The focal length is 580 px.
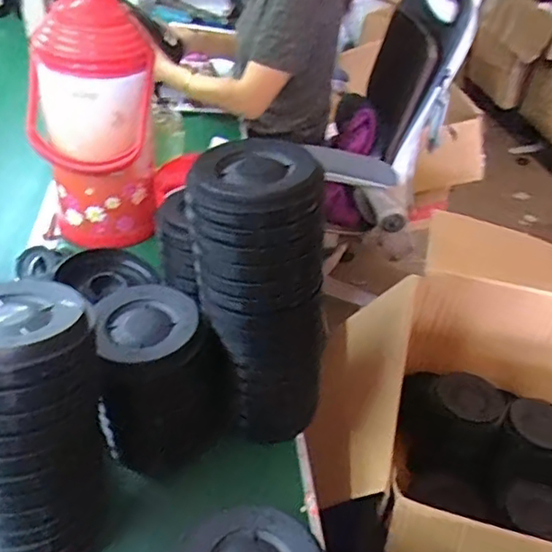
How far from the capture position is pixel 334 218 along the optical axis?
4.997ft

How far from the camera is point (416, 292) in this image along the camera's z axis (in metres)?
1.002

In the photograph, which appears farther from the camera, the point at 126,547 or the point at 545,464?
the point at 545,464

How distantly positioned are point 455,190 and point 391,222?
93.9 cm

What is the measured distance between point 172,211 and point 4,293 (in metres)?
0.206

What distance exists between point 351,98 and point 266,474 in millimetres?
1425

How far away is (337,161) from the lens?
4.361 ft

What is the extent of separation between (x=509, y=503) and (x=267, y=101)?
96.0 centimetres

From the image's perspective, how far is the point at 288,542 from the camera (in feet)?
1.512

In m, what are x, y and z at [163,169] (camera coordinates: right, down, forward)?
(-0.187, -0.178, 0.959)

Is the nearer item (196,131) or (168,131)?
(168,131)

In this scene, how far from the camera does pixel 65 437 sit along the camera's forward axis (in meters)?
0.518

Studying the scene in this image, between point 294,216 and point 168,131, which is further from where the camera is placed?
point 168,131

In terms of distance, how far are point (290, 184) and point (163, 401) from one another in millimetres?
273

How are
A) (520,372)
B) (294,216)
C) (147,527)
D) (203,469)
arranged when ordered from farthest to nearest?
1. (520,372)
2. (203,469)
3. (147,527)
4. (294,216)

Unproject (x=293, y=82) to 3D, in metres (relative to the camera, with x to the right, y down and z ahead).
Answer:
(0.038, -0.424, 1.266)

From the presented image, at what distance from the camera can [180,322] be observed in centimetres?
56.5

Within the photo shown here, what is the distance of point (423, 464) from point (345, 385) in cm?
18.6

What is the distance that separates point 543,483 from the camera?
0.928m

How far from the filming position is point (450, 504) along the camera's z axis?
0.977 m

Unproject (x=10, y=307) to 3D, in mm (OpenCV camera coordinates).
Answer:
(-217, 25, 470)

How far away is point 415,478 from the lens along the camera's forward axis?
0.981m

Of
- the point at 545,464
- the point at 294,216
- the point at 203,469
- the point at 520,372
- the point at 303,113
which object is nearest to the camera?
the point at 294,216
